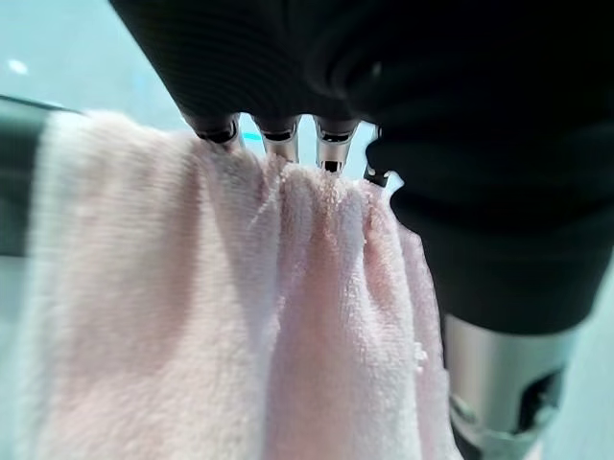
the surface at (518,380) depth: 6.7 centimeters
3D distance between the surface at (518,380) and the surface at (285,84): 8.6 centimeters
the surface at (267,77) observed depth: 6.8 centimeters
est. distance the surface at (459,387) to the surface at (234,75): 9.9 centimeters
which nearer the surface at (81,154) or the surface at (449,337): the surface at (449,337)
the surface at (234,75) depth value: 6.7 centimeters
measured depth of the surface at (459,387): 8.4 centimeters
real distance the surface at (81,154) to the surface at (267,77): 10.0 centimeters
